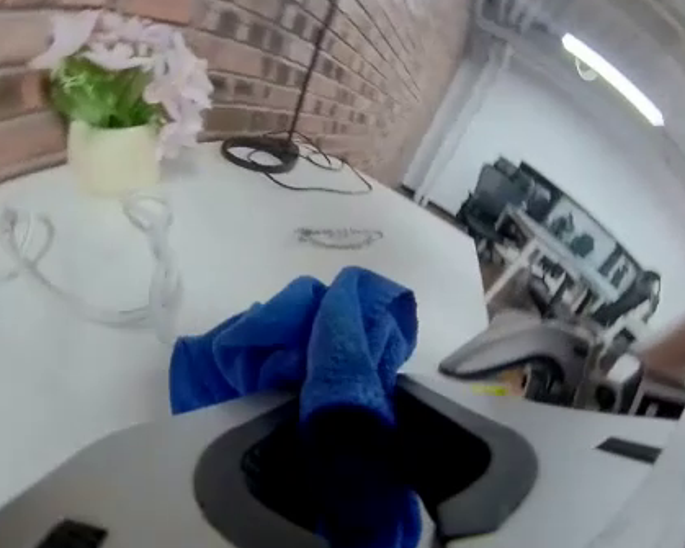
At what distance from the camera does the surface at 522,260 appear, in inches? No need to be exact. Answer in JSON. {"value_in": 68}
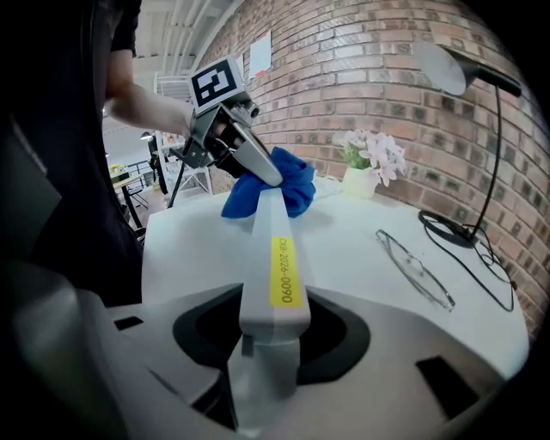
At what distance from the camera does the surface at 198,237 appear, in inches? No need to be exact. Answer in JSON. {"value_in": 7}
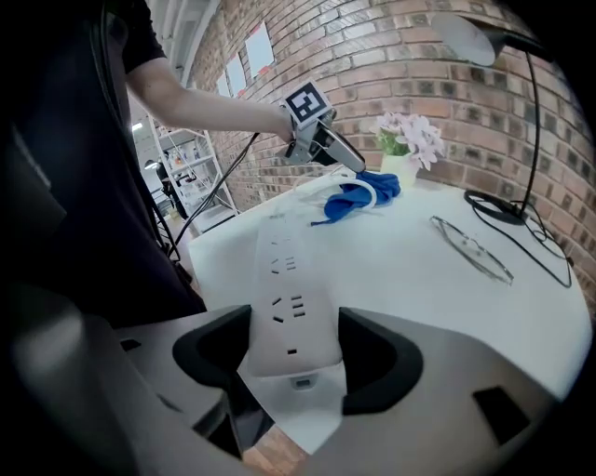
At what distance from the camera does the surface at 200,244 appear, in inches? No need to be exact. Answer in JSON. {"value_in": 10}
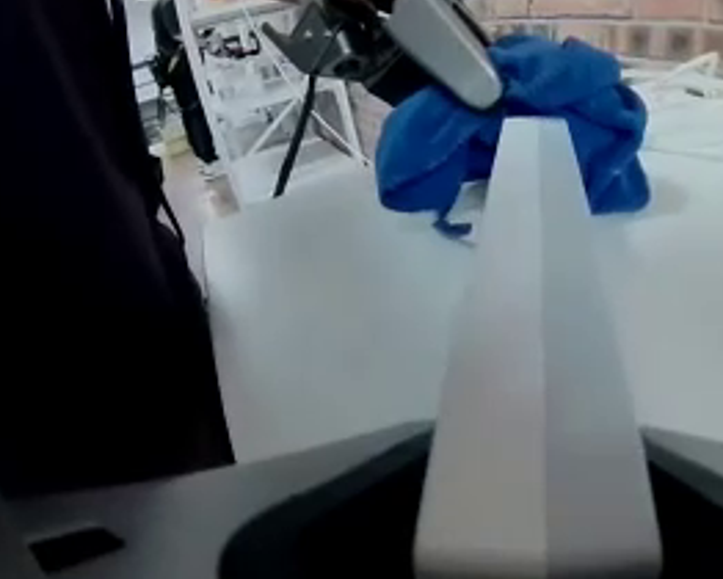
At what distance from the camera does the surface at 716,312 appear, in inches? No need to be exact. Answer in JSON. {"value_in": 5}
